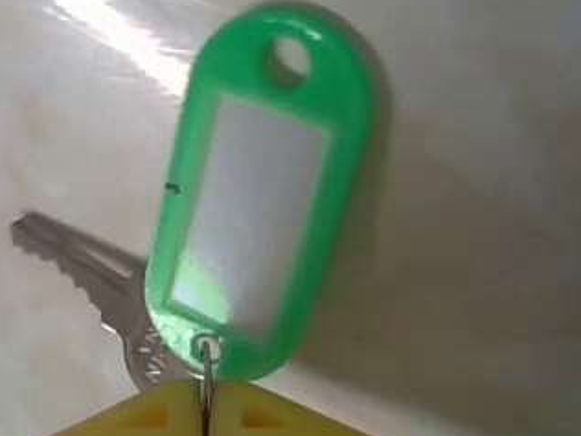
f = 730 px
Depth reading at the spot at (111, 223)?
approximately 4.1 inches
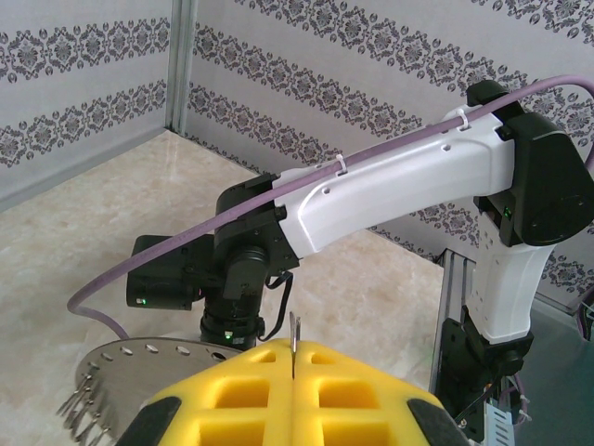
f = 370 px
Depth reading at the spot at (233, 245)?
approximately 11.7 inches
